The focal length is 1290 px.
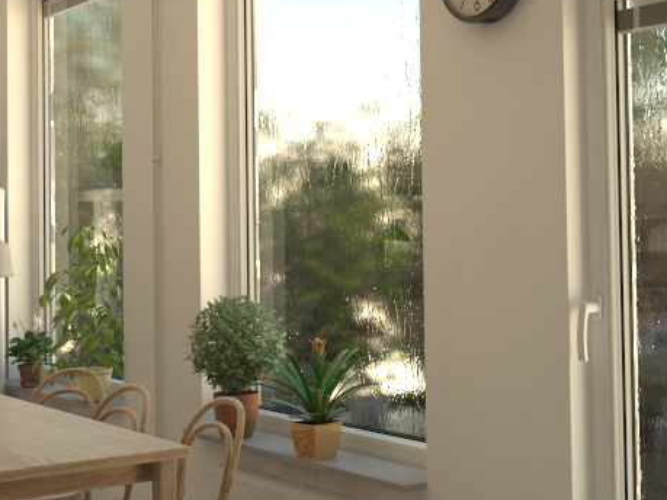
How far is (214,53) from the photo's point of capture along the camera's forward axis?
5.46 metres

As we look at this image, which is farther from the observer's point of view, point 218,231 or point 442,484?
point 218,231

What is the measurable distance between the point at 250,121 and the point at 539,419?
222 cm

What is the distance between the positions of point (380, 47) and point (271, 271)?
1.14m

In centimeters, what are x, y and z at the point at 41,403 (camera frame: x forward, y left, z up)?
(500, 109, -57)

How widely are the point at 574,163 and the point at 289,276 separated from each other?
1.84 meters

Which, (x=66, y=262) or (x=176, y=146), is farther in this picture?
(x=66, y=262)

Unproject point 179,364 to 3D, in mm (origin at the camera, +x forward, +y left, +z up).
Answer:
(5610, 652, -484)

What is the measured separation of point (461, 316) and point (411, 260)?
55cm

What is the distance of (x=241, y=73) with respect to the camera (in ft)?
17.8

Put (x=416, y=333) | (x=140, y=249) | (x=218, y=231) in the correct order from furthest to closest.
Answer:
1. (x=140, y=249)
2. (x=218, y=231)
3. (x=416, y=333)

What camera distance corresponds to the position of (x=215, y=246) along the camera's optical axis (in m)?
5.47

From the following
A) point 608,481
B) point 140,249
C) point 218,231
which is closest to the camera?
point 608,481

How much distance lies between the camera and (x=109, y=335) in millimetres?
6028

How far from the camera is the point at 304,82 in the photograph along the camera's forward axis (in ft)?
16.6

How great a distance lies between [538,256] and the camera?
3662 millimetres

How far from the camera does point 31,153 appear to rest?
745 centimetres

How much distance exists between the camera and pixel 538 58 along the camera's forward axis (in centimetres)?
364

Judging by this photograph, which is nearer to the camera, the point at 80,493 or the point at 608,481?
the point at 608,481

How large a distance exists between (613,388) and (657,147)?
2.23 feet

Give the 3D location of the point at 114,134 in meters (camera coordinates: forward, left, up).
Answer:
(6.59, 1.10, 0.59)

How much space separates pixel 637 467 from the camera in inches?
139

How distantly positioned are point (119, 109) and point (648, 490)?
3841mm
